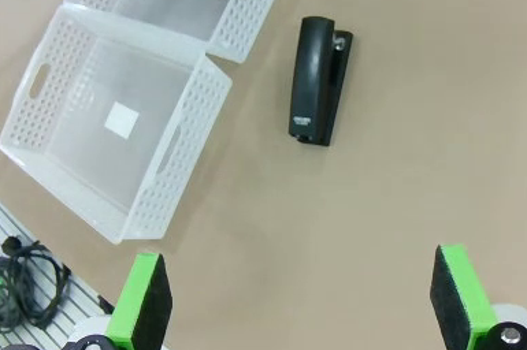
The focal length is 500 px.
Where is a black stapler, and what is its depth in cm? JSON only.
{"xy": [325, 48], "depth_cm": 44.9}
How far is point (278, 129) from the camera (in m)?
0.503
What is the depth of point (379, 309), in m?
0.408
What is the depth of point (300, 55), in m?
0.454
